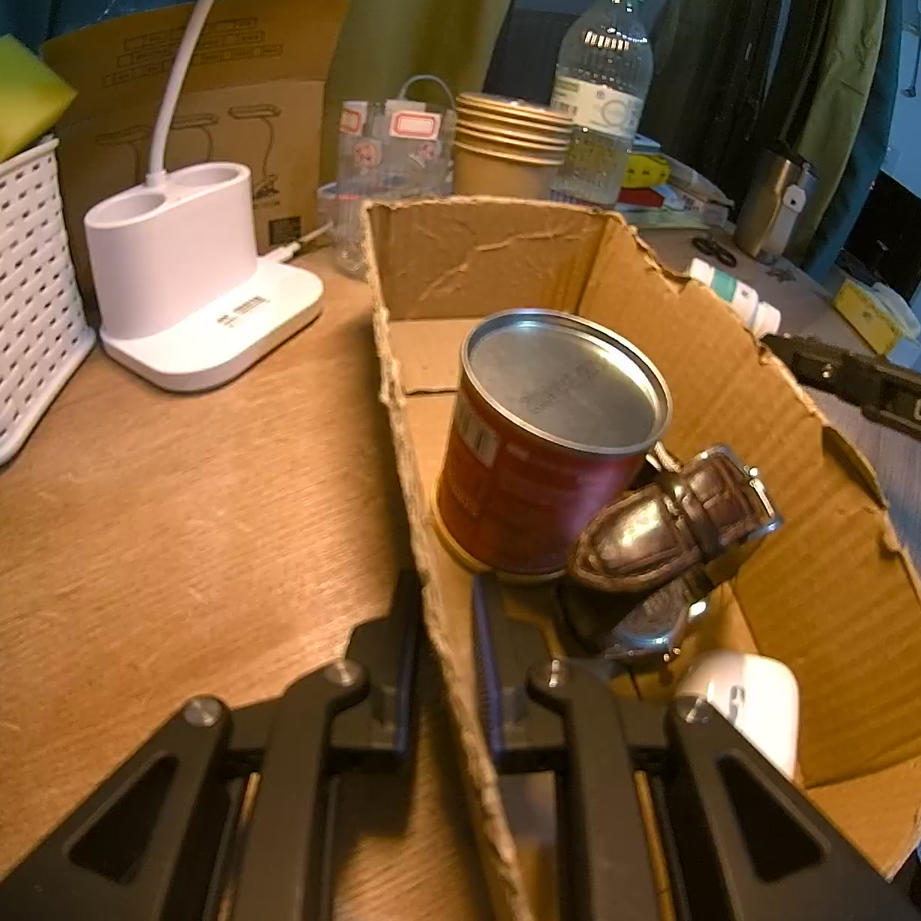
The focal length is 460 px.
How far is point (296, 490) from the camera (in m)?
0.152
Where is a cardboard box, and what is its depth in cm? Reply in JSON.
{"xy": [519, 236], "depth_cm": 19.4}
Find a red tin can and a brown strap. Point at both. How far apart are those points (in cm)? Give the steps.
Red tin can: pixel (541, 452), depth ≈ 9.6 cm
Brown strap: pixel (676, 527), depth ≈ 8.8 cm
Offset in the image plane ≈ 3.3 cm
Depth offset = 9.6 − 8.8 = 0.8 cm
Distance = √(offset in the image plane² + depth offset²) = √(3.3² + 0.8²) = 3.4 cm
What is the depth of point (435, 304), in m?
0.213
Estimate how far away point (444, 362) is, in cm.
19.9
